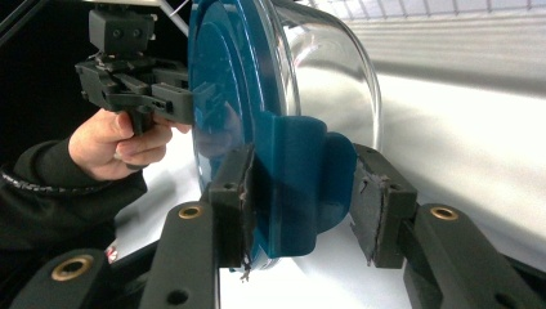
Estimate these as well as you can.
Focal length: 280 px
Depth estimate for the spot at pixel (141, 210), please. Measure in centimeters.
39.9
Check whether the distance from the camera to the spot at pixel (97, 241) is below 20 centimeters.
no
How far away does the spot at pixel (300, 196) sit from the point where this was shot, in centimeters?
8.8
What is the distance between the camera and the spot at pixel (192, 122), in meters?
0.208
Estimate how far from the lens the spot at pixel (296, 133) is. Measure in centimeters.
8.3
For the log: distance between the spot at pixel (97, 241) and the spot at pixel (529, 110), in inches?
19.0
